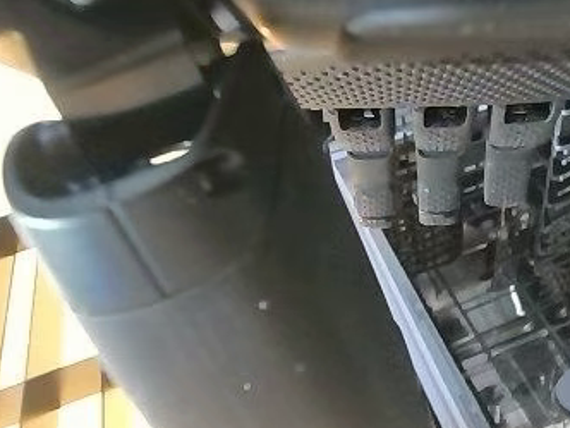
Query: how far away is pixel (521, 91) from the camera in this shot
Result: 93mm
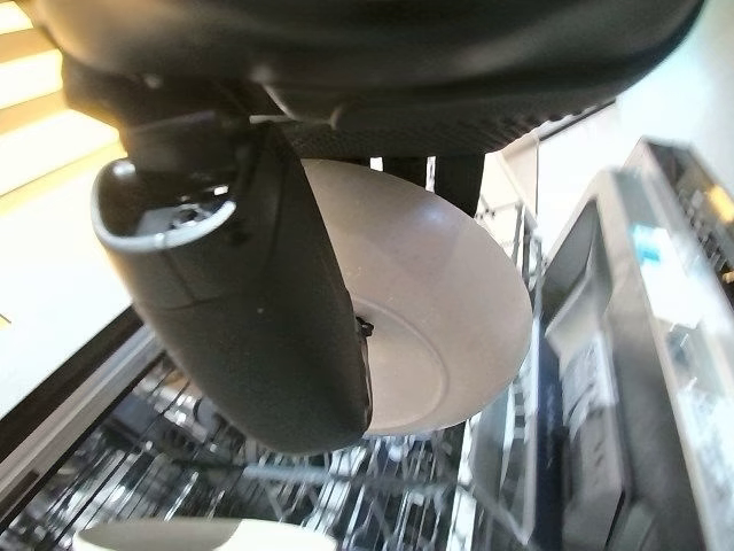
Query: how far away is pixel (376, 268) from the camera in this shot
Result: 87mm
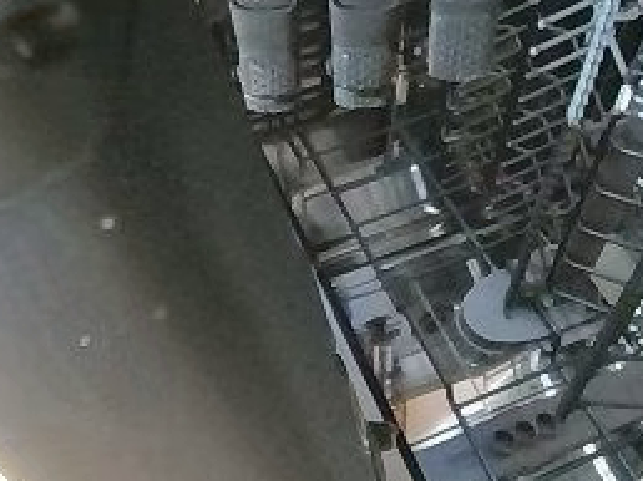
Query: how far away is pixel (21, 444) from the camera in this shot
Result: 62mm
